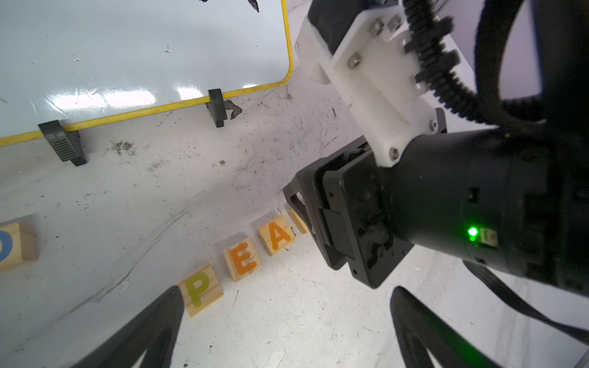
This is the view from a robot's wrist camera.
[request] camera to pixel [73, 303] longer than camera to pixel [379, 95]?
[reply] yes
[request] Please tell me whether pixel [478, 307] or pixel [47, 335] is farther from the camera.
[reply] pixel [478, 307]
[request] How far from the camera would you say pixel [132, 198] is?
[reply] 0.20 m
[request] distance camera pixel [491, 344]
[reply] 0.26 m
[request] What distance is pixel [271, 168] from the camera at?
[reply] 0.26 m
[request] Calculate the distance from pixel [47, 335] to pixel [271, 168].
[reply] 0.23 m
